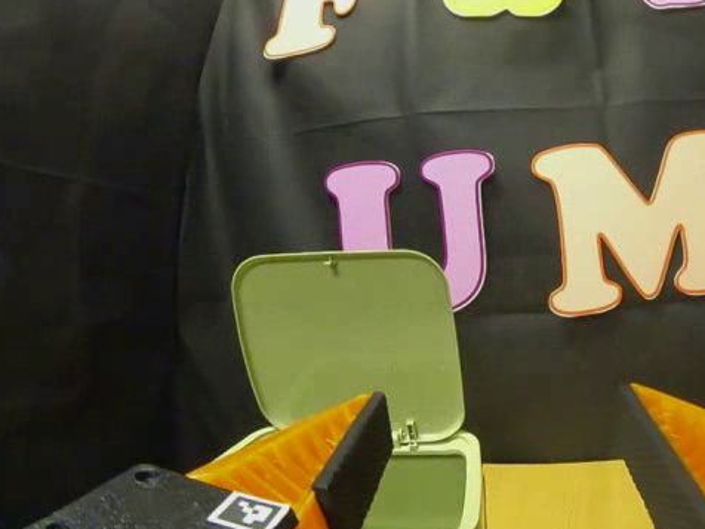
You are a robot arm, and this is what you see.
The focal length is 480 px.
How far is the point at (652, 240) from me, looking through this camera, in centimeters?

59.9 centimeters

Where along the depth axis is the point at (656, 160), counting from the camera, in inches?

23.2 inches

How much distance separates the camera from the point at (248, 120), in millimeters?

901 millimeters

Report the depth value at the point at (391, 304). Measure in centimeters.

37.7 centimeters

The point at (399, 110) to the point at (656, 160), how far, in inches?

17.3 inches

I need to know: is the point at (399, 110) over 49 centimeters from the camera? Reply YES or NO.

YES

